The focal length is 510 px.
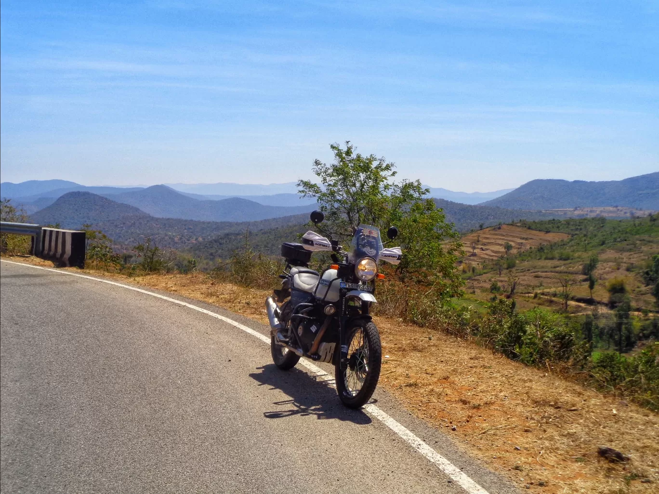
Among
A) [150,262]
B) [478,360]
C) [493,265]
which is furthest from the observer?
[493,265]

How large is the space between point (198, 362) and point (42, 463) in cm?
241

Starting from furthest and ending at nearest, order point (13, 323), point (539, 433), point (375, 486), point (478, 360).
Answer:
point (13, 323)
point (478, 360)
point (539, 433)
point (375, 486)

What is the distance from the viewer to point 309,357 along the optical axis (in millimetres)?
5320

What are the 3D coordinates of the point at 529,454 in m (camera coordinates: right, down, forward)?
(1.54, 1.60, 3.92)

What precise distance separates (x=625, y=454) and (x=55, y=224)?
1957 cm

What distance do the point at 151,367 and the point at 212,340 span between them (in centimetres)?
125

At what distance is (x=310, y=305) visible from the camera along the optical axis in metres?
5.45

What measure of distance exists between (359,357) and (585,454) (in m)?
1.98

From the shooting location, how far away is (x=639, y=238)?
31.0 m

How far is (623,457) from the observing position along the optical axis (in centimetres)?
376

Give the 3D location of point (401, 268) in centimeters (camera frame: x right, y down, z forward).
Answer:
(230, 68, 1614)

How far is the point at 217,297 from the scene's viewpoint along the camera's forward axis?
10625 mm

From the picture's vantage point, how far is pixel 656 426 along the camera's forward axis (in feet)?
14.1

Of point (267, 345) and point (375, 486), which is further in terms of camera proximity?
point (267, 345)

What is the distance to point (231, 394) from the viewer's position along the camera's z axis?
17.1ft

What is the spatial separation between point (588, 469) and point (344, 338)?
7.34 ft

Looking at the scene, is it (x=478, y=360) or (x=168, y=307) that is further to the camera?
(x=168, y=307)

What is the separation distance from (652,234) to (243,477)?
116 feet

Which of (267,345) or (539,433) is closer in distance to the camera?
(539,433)

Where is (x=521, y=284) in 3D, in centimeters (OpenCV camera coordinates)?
(631, 124, 1670)

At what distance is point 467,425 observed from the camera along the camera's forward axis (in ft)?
14.7

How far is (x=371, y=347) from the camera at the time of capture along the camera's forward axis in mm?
4520
